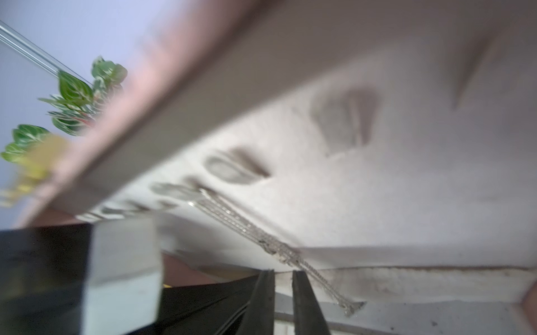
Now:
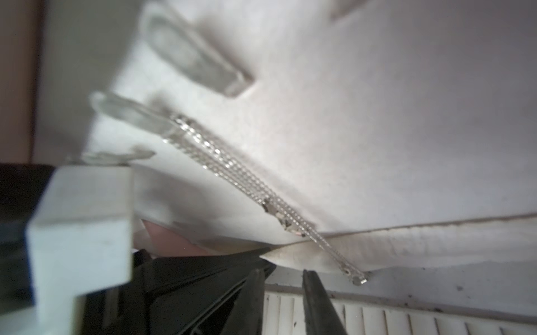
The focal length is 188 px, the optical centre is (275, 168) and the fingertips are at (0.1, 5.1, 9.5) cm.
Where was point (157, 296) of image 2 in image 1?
[165, 327]
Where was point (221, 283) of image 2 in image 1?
[224, 310]
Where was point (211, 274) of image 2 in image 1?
[213, 302]
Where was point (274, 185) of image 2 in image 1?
[277, 232]
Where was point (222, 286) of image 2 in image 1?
[226, 313]
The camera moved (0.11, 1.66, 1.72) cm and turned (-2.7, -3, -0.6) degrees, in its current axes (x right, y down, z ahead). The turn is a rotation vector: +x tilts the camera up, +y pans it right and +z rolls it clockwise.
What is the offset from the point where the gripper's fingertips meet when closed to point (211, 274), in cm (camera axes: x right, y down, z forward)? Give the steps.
Match in image 1: (213, 302)
Lens distortion: small, but non-square pixels can throw off triangulation
Depth by eye ≈ 13.3 cm
Right of the camera ≈ -4.6 cm
Down from the camera ≈ 7.0 cm
Offset = (right, down, depth) − fingertips = (-4.6, 7.0, 13.3) − (0.1, 5.1, 9.5) = (-4.7, 1.9, 3.8) cm
Between the fingers? no
